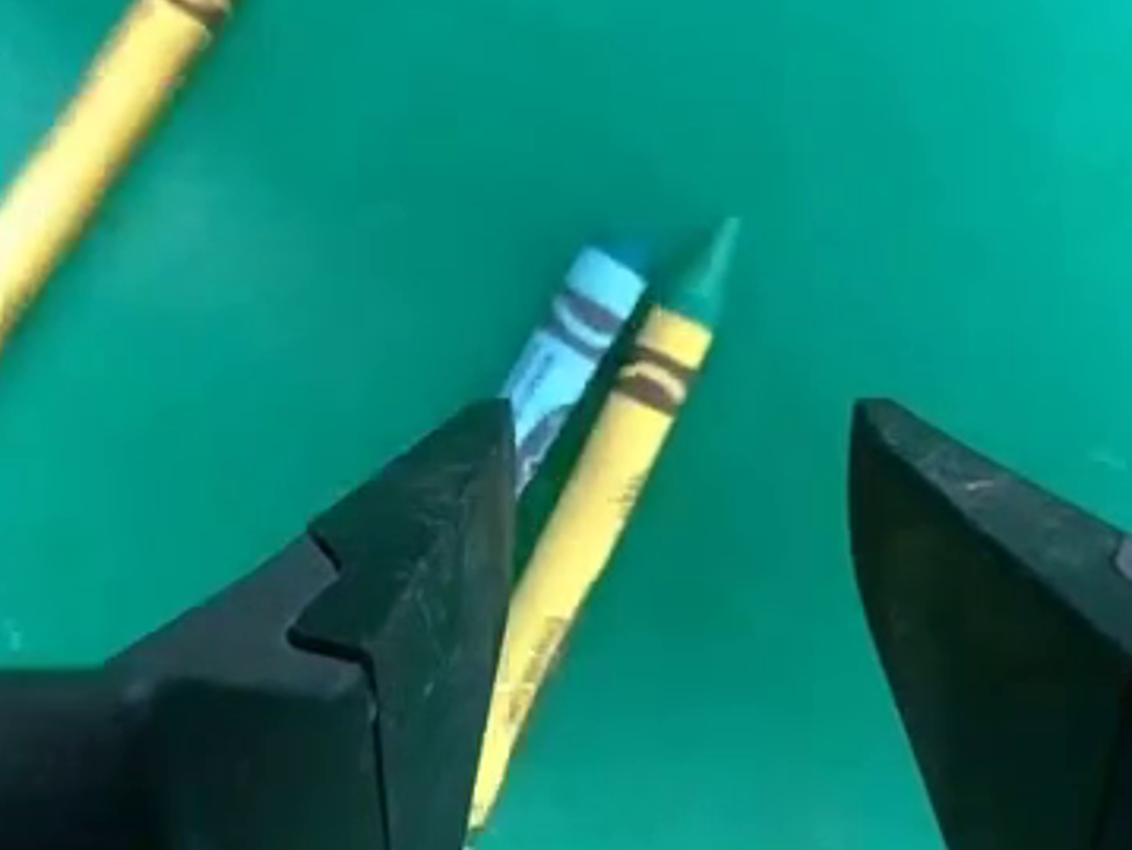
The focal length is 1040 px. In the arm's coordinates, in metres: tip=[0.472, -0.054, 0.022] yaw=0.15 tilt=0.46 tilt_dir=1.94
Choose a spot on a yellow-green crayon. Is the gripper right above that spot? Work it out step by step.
Yellow-green crayon: at (605, 481)
Going straight down, the gripper lands at: (701, 446)
Offset right in the image ≈ -0.012 m
Offset up in the image ≈ -0.004 m
Image right, in the arm's axes = (cos(yaw), sin(yaw)) = (cos(0.15), sin(0.15)) = (0.989, 0.149)
Image up, in the arm's axes = (-sin(yaw), cos(yaw)) = (-0.149, 0.989)
Move = offset right · image right + offset up · image up = -0.012 · (0.989, 0.149) + (-0.004) · (-0.149, 0.989) = (-0.011, -0.006) m
Goal = tip + move = (0.472, -0.054) + (-0.011, -0.006) = (0.461, -0.060) m
Length of the move = √((-0.011)² + (-0.006)²) = 0.013 m
Lined up (within 0.02 m)? 0.013 < 0.02, so yes
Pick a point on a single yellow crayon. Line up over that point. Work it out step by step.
Single yellow crayon: at (58, 181)
Going straight down, the gripper lands at: (701, 446)
Offset right in the image ≈ -0.083 m
Offset up in the image ≈ 0.034 m
Image right, in the arm's axes = (cos(yaw), sin(yaw)) = (cos(0.15), sin(0.15)) = (0.989, 0.149)
Image up, in the arm's axes = (-sin(yaw), cos(yaw)) = (-0.149, 0.989)
Move = offset right · image right + offset up · image up = -0.083 · (0.989, 0.149) + 0.034 · (-0.149, 0.989) = (-0.087, 0.021) m
Goal = tip + move = (0.472, -0.054) + (-0.087, 0.021) = (0.385, -0.033) m
Length of the move = √((-0.087)² + 0.021²) = 0.089 m
Lined up to begin with (within 0.02 m)? 0.089 ≥ 0.02, so no
